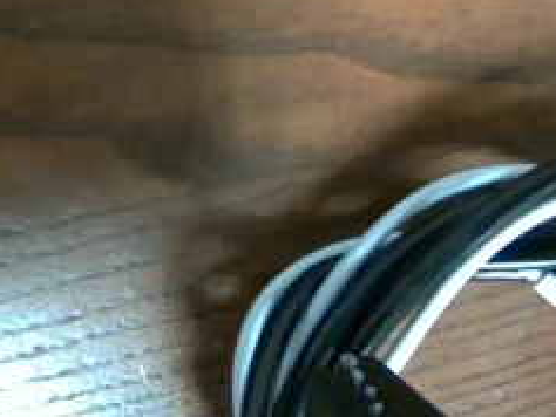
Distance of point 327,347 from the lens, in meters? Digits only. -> 0.125
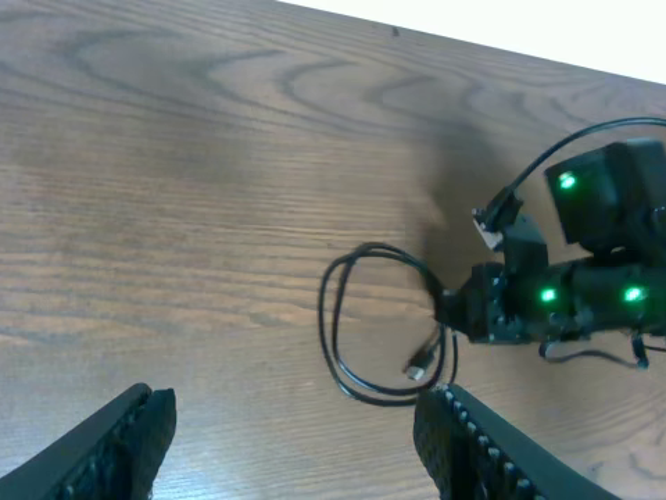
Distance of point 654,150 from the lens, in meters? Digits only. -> 0.312
